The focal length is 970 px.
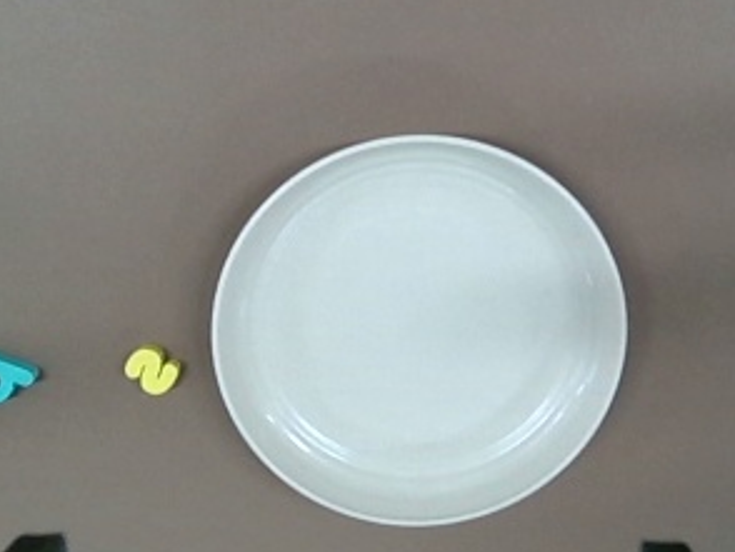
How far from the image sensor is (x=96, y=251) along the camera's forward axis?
18.86 inches

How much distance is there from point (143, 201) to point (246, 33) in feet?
0.311

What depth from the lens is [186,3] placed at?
0.444 m

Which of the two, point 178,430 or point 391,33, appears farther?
point 178,430

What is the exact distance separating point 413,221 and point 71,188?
16.5 cm

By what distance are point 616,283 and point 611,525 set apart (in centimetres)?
14.5

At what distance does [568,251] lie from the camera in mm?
466

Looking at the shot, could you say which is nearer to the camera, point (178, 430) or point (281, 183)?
point (281, 183)

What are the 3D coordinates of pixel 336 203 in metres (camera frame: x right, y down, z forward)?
(-0.014, -0.035, 0.466)

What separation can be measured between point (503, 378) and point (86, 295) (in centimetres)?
21.1

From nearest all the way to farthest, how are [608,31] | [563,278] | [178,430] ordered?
[608,31]
[563,278]
[178,430]

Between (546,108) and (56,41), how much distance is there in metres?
0.231

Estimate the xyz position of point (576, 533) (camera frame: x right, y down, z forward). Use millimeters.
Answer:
(112, 137, 520)

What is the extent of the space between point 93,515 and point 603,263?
0.960 ft

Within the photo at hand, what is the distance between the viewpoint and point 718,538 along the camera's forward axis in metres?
0.519

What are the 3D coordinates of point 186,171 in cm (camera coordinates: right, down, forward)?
(-8.6, -5.1, 46.7)

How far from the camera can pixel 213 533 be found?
522 mm

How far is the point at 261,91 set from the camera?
45.5 centimetres

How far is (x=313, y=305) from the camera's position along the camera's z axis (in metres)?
0.482

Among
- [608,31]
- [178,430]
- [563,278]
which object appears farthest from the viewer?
[178,430]

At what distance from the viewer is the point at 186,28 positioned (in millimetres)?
448

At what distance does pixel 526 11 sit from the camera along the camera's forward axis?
0.443 m

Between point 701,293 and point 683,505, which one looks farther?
point 683,505
